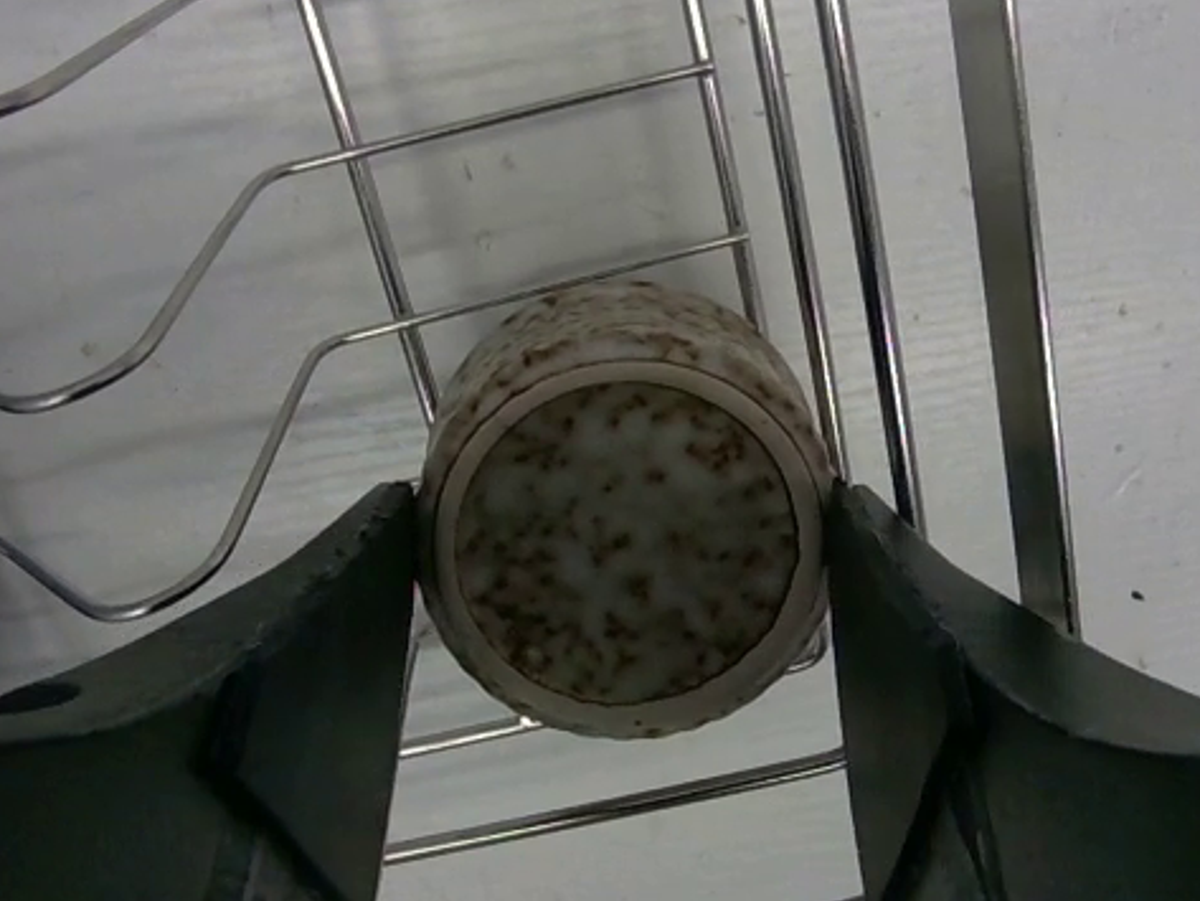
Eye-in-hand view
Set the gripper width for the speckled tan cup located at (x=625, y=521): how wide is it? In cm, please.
approximately 5.5cm
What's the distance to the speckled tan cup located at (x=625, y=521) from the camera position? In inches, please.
approximately 5.2in
